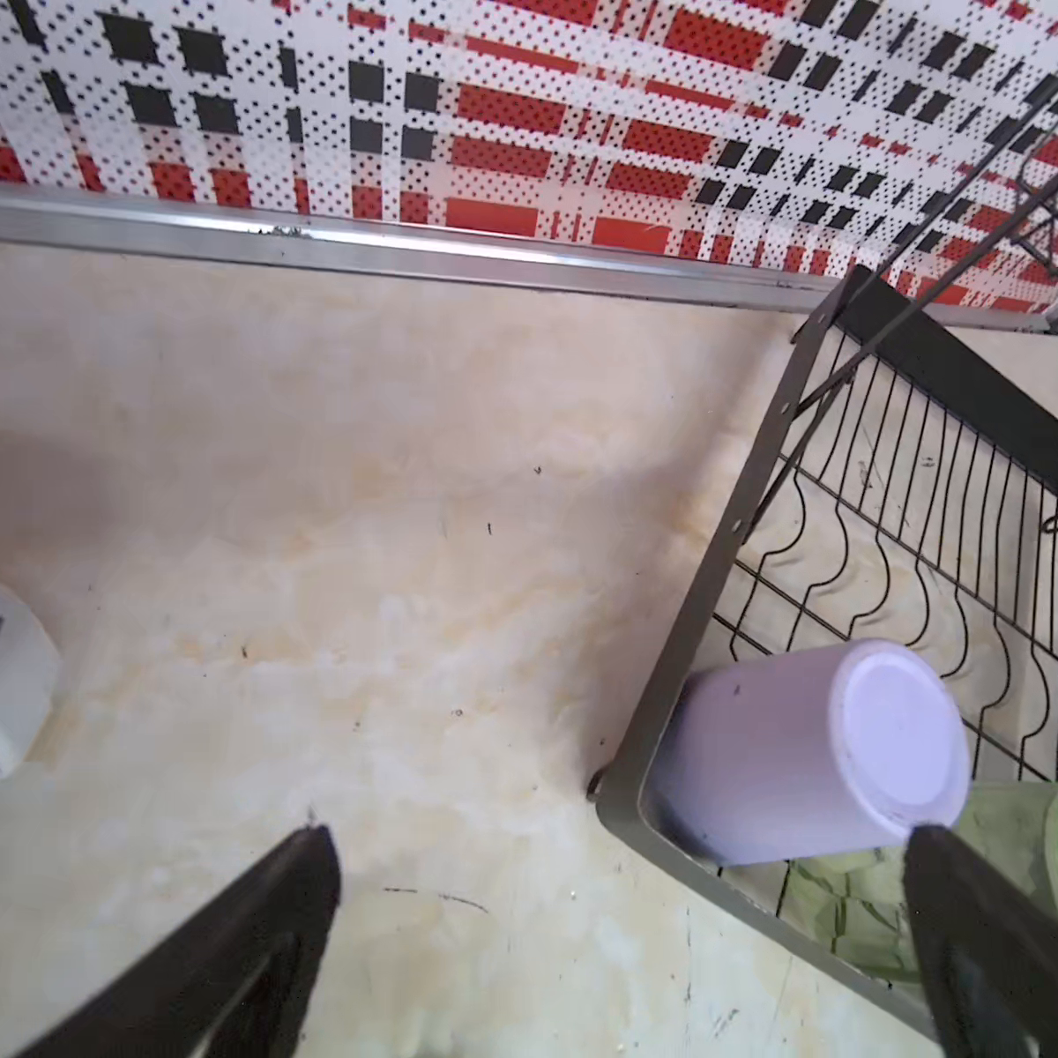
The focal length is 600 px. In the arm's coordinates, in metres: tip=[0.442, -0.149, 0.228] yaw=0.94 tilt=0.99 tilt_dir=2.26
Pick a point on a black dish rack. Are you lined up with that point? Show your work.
Black dish rack: pixel (927, 516)
Going straight down, the gripper lands at: (449, 861)
Offset right in the picture ~ 0.337 m
Offset up in the picture ~ 0.218 m
Picture right, in the arm's axes = (cos(yaw), sin(yaw)) = (cos(0.94), sin(0.94)) = (0.590, 0.808)
Picture up, in the arm's axes = (-sin(yaw), cos(yaw)) = (-0.808, 0.590)
Move = offset right * picture right + offset up * picture up = 0.337 * (0.590, 0.808) + 0.218 * (-0.808, 0.590) = (0.023, 0.401) m
Goal = tip + move = (0.442, -0.149) + (0.023, 0.401) = (0.465, 0.252) m
Distance to move = sqrt(0.023**2 + 0.401**2) = 0.402 m
Lined up (within 0.02 m)? 0.402 >= 0.02, so no
